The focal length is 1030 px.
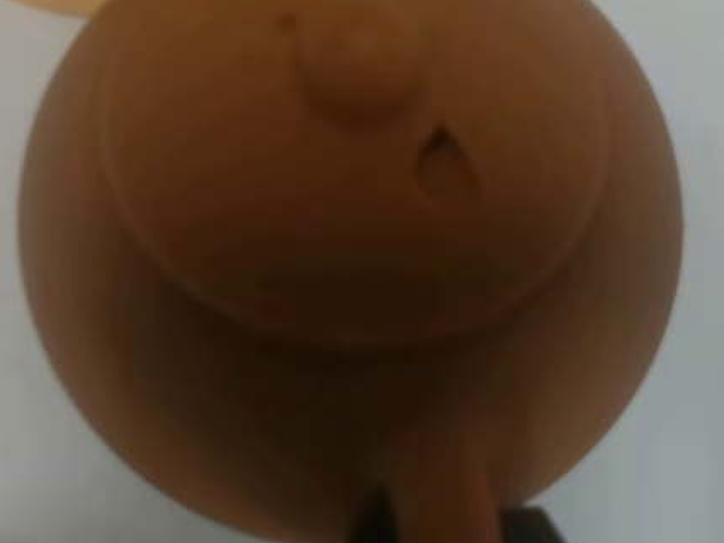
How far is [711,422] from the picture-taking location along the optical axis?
1.050 ft

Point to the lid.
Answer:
(354, 142)

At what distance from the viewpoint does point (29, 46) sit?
0.589 ft

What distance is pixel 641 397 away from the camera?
11.66 inches

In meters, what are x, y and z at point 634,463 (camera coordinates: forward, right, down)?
(0.298, 0.079, 0.056)

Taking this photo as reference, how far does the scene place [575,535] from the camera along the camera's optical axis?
11.20 inches

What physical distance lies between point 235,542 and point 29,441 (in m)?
0.050

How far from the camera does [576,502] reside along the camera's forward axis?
283mm

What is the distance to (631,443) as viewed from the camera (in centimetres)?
29.6

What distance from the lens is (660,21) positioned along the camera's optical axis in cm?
28.2

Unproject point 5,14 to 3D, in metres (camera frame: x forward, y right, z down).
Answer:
(0.177, -0.059, -0.042)

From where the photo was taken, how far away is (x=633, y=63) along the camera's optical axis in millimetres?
268
